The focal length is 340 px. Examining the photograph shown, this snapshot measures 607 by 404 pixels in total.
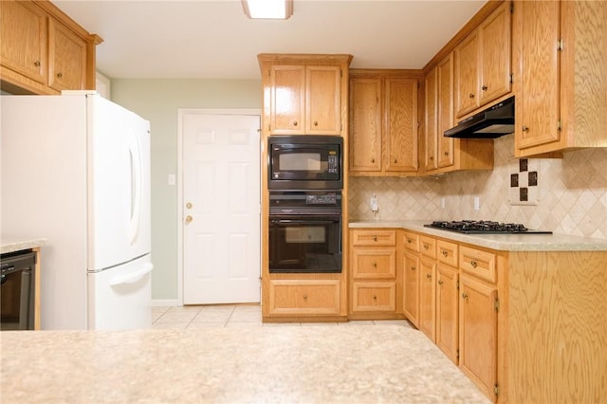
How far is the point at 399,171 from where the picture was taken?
3438 mm

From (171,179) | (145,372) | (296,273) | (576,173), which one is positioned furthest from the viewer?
(171,179)

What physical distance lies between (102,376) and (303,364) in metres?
0.25

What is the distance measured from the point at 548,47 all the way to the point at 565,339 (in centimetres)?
144

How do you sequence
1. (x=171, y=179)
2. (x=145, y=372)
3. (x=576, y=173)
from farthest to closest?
(x=171, y=179) → (x=576, y=173) → (x=145, y=372)

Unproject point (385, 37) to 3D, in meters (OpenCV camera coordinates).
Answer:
(0.66, -1.33, 2.74)

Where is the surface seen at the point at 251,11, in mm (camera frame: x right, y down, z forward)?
(-344, -1264, 2258)

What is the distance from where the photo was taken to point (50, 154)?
6.33ft

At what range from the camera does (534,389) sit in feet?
5.27

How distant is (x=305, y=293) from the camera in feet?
10.1

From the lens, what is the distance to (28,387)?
40 centimetres

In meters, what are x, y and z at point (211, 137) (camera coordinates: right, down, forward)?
(-0.99, -0.70, 3.68)

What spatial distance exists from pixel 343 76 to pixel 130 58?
1987 millimetres

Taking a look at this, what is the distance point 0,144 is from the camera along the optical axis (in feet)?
6.36

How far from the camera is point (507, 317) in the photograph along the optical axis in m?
1.62

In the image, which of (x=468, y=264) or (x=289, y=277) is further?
(x=289, y=277)

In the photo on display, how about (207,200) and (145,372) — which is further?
(207,200)

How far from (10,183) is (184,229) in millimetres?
1817

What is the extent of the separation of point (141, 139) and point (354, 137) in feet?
6.37

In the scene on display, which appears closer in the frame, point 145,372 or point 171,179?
point 145,372

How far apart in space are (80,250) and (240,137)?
2098 mm

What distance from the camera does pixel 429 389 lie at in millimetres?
399

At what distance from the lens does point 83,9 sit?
2.34 m
